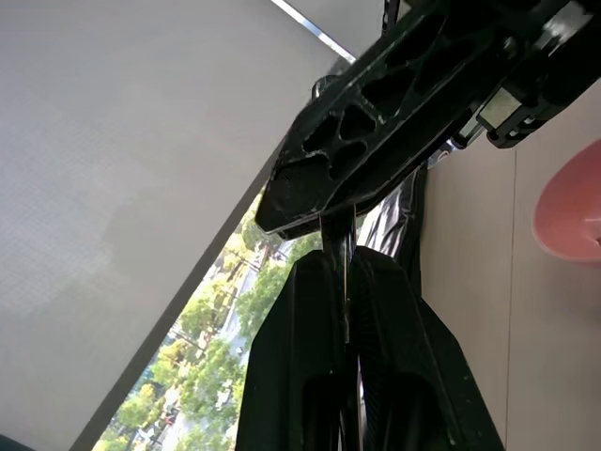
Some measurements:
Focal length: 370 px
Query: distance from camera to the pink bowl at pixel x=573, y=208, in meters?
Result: About 0.303 meters from the camera.
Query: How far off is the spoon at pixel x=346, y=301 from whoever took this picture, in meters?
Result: 0.086 meters, roughly.
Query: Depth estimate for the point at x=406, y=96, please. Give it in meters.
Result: Estimated at 0.082 meters.
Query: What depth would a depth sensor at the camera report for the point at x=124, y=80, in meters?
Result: The depth is 0.735 meters.
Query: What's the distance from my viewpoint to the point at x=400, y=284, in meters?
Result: The camera is 0.075 meters from the point at x=400, y=284.
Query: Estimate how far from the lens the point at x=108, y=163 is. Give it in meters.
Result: About 0.687 meters from the camera.
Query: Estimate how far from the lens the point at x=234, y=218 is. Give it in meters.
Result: It's roughly 0.760 meters from the lens.
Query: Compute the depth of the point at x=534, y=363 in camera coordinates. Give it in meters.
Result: Around 0.281 meters.
